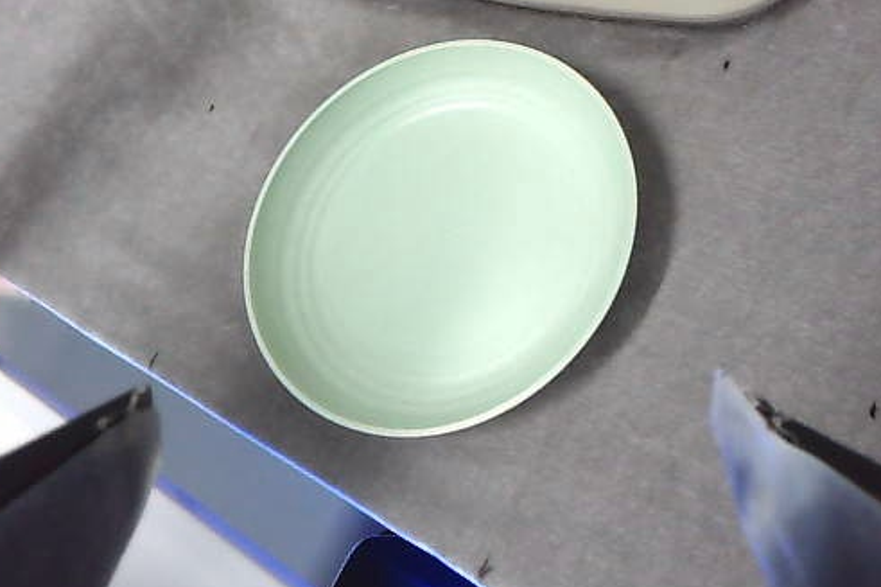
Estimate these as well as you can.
[request] Quick check: width of the mint-green plate seen at <440, 236>, in inches? Format: JSON
[reply] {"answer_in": 7.7}
